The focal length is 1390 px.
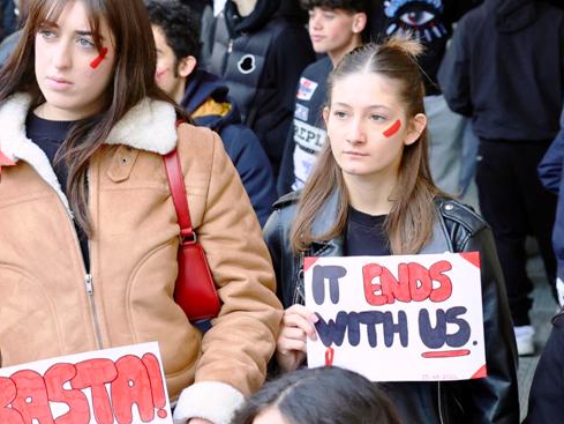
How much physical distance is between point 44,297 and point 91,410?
0.94 ft

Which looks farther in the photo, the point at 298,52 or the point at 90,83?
the point at 298,52

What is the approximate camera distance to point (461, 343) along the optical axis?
144 inches

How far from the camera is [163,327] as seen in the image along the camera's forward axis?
3.30m

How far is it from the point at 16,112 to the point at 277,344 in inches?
35.5

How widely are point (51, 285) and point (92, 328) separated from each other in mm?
141

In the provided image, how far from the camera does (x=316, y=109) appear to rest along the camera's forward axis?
6222 millimetres

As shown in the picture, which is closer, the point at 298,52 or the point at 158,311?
the point at 158,311

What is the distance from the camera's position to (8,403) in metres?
3.17

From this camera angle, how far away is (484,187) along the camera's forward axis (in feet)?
26.3

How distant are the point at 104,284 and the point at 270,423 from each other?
633mm

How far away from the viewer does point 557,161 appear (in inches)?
261

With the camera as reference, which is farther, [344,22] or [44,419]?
[344,22]

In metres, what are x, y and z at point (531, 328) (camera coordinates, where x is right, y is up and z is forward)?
(1.37, -0.64, 7.64)

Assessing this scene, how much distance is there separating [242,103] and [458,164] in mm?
2227

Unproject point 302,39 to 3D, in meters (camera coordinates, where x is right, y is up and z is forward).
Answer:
(0.11, 0.93, 7.55)

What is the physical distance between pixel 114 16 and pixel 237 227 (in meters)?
0.60

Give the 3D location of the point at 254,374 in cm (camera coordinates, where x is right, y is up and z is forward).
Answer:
(-7, -39, 334)

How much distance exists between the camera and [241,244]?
3431 millimetres

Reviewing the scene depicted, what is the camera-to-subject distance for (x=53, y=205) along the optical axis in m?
3.31

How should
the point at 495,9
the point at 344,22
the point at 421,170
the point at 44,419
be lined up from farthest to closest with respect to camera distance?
the point at 495,9 → the point at 344,22 → the point at 421,170 → the point at 44,419

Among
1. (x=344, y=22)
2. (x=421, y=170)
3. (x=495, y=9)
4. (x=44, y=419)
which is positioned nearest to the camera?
(x=44, y=419)

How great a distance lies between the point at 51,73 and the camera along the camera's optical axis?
335cm
